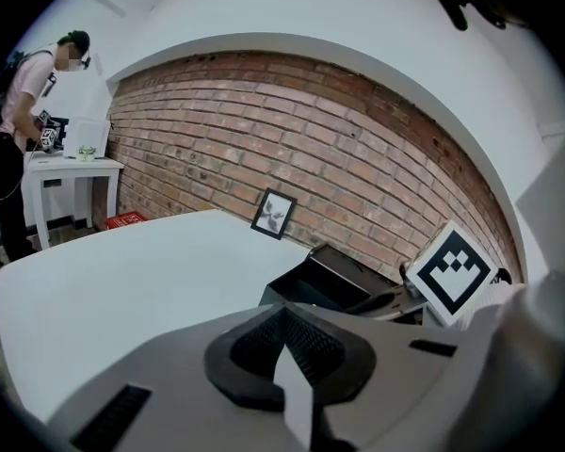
Range to the spot at pixel 194,124? Answer in centimeters. Use a full sentence.
From the viewpoint of this photo, the spot at pixel 194,124 is 48.0 centimetres away.
The spot at pixel 183,122 and the spot at pixel 232,224: distance? Answer in centimeters. Use a full sentence.
The spot at pixel 183,122 and the spot at pixel 232,224 are 55.0 centimetres apart.
Estimate, in the real 3D scene, the distance from the spot at pixel 230,253 to the spot at pixel 178,287. Answer in centimeters. Use a full sentence.
A straight line from the spot at pixel 230,253 to the spot at pixel 178,287 would be 13.8 centimetres long.
Can you tell how far the spot at pixel 226,267 is from the camera? Answer in centimeters. Use a full sentence.
The estimated depth of the spot at pixel 226,267 from the camera is 24.2 centimetres.
